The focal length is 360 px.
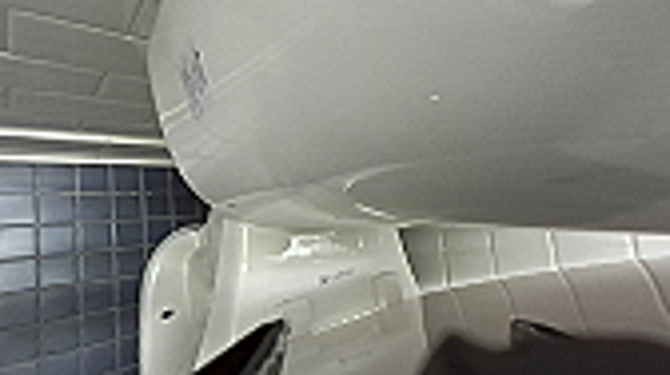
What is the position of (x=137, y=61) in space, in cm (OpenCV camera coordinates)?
(-22.1, -15.6, 40.9)

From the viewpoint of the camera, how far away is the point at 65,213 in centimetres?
59.7

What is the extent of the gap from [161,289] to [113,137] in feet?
0.917

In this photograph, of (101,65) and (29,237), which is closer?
(101,65)

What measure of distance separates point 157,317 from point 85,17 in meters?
0.495

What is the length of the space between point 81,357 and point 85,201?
259 mm

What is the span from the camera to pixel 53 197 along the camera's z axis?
59.1 cm

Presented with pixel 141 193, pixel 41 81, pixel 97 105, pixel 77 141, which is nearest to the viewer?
pixel 41 81

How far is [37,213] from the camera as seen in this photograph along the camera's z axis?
0.575 m

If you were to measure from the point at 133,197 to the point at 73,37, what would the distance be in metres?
0.379

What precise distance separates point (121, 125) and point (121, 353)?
39.0cm

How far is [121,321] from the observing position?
2.051ft

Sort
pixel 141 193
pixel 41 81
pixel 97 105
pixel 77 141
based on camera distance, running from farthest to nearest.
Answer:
pixel 141 193 → pixel 77 141 → pixel 97 105 → pixel 41 81

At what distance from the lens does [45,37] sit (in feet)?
1.118

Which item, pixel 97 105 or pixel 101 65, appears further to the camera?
pixel 97 105

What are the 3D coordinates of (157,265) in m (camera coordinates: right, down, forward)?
(-0.316, 0.125, 0.654)

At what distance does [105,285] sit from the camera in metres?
0.619

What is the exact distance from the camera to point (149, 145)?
682mm

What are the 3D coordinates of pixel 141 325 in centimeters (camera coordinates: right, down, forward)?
(-33.1, 22.5, 62.7)

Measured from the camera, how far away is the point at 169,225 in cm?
70.2

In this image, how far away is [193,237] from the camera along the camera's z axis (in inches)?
27.35

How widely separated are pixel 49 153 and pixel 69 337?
30.2 cm
